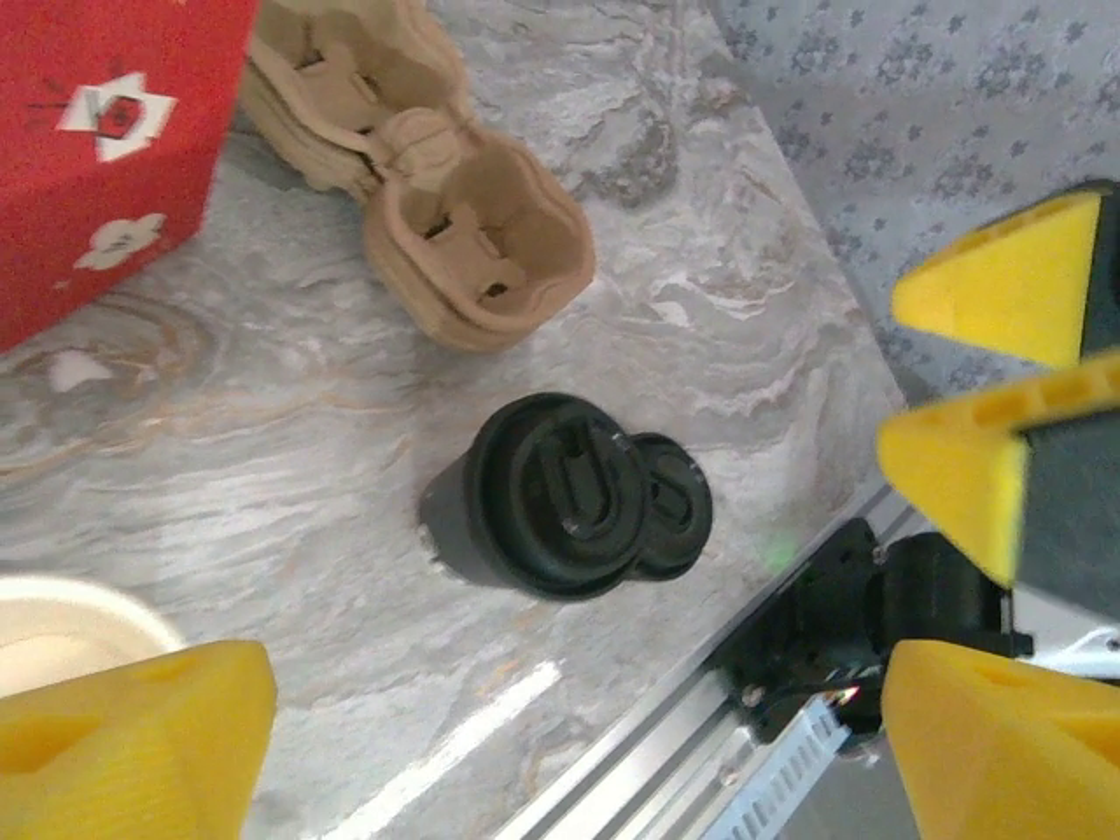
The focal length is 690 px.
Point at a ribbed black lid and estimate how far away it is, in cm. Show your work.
Pixel: (678, 534)
Edges: (672, 441), (674, 576)
Size in pixels = √((674 - 672)² + (576 - 441)²) = 135 px
Real size ≈ 8.0 cm
Depth = focal length × real size / size in pixels = 690 × 8.0 / 135 = 40.9 cm
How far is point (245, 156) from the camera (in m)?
0.37
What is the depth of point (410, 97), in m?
0.38
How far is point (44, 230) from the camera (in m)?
0.23
